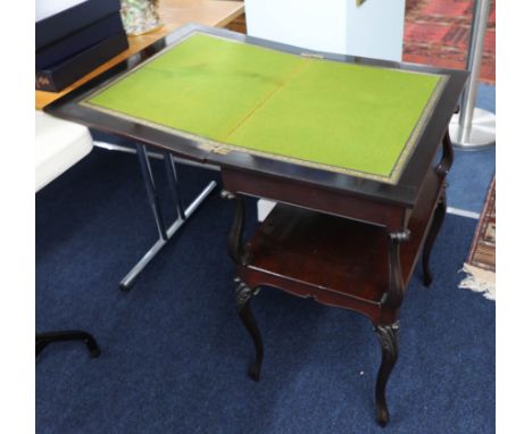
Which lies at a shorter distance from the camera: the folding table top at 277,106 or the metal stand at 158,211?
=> The folding table top
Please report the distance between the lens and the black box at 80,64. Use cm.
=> Roughly 223.4 cm
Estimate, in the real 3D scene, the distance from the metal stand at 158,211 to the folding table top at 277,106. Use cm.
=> Roughly 87.4 cm
